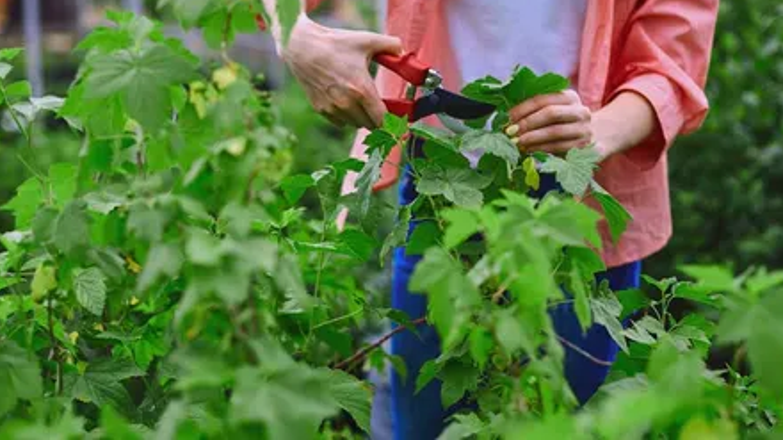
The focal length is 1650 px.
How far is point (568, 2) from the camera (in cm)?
186.1
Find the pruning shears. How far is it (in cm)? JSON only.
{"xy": [429, 95], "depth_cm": 170.7}
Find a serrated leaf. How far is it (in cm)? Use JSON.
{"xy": [139, 81], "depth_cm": 140.2}
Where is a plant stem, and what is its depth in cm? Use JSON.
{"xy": [56, 350], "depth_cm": 154.2}
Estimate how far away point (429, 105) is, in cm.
170.7
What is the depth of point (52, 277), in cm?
146.1
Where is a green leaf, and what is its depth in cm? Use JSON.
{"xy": [773, 337], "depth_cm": 125.3}
